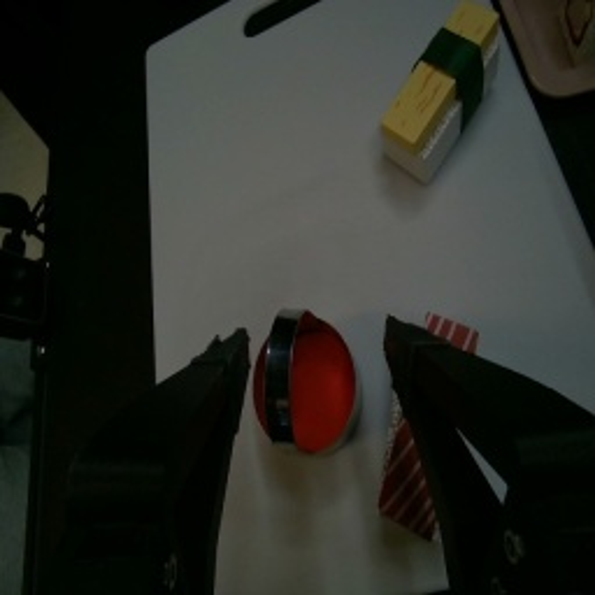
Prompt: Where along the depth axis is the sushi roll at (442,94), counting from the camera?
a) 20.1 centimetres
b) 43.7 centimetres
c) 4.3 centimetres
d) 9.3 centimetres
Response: a

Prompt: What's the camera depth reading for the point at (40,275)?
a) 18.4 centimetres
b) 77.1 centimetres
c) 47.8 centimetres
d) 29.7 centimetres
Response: d

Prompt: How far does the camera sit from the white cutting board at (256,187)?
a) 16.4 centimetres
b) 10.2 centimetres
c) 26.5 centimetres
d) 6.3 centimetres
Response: c

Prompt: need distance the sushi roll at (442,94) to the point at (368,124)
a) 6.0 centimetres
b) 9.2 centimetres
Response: a

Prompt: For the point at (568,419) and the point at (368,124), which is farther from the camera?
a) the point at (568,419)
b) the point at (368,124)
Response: b

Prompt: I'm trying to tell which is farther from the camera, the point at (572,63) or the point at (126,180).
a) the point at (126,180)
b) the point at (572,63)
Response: a

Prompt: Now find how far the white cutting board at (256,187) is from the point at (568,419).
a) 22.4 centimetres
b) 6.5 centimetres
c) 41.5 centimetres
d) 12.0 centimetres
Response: a

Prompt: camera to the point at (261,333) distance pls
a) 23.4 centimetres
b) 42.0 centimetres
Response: a

